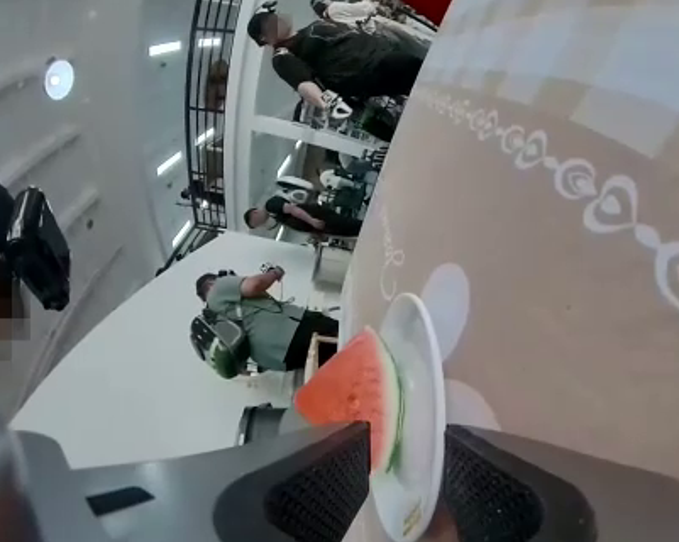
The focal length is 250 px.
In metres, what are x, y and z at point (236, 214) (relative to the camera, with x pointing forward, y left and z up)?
(5.501, 2.196, 1.202)

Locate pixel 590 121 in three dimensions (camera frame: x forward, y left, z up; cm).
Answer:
(5.6, -8.1, 5.6)

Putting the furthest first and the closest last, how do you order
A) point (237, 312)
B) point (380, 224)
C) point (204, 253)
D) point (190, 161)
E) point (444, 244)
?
point (190, 161) > point (204, 253) > point (237, 312) > point (380, 224) > point (444, 244)

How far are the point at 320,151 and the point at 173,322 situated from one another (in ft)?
23.514

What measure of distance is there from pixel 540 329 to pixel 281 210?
271.3 cm

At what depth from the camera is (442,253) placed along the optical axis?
0.152 m

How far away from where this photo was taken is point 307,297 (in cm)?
288.1

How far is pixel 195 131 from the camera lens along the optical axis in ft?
15.232

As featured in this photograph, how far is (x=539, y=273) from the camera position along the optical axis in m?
0.072

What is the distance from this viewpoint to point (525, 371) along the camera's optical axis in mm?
68

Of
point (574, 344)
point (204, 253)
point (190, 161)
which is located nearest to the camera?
point (574, 344)

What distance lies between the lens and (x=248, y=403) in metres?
2.038

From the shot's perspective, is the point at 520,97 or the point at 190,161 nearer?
the point at 520,97

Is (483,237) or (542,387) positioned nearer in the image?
(542,387)

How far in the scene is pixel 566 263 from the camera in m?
0.061

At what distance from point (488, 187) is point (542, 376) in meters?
0.096

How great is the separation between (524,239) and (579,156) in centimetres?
3.7

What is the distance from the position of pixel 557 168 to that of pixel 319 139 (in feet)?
15.387

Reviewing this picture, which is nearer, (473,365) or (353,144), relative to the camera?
(473,365)

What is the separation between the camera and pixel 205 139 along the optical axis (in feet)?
15.565

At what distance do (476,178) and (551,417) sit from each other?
0.124 meters

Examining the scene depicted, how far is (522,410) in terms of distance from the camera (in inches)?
2.52

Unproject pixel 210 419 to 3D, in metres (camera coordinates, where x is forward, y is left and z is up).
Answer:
(1.891, 1.113, -1.161)
